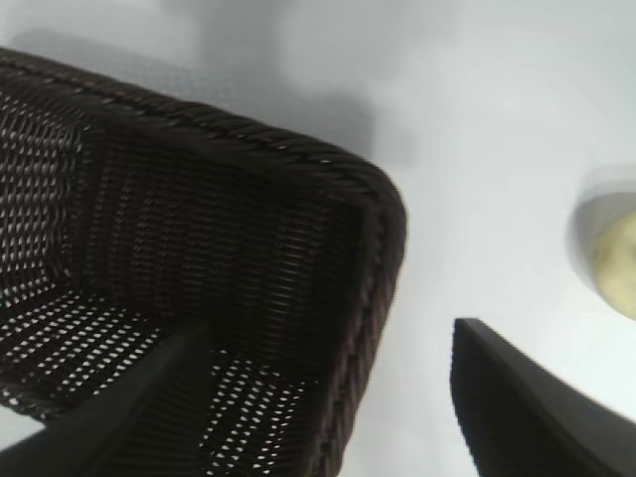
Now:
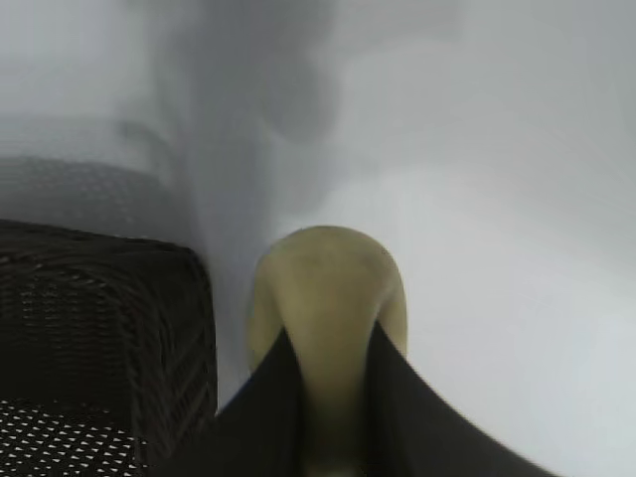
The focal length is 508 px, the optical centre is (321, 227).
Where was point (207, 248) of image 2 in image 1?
hidden
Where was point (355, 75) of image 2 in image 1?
[590, 61]
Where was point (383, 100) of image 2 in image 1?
[613, 91]
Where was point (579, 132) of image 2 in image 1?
out of view
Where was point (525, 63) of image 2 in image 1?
out of view
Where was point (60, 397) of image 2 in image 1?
[176, 319]
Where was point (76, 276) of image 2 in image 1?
[335, 176]
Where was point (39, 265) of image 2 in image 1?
[295, 158]
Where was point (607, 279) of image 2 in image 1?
out of view
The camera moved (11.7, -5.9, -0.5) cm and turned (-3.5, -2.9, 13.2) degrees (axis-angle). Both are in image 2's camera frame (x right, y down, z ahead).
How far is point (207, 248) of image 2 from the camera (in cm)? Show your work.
Match in image 1: hidden, so can't triangulate
Estimated depth: about 31.4 cm
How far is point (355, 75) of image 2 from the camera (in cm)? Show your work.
Match in image 1: (590, 61)
Lens distortion: small
With the camera's turn undone = (590, 61) rotated by (3.5, 2.9, -13.2) degrees = (580, -43)
Parallax in x = 580 - 355 = 225 px
Pixels from centre = 580 - 321 = 259 px
Depth = (focal length * move right - pixels from centre * move ahead) / parallax = (508 * 11.7 - 259 * (-0.5)) / 225 = (5943.6 - (-129.5)) / 225 = 6073.1 / 225 = 27.0 cm
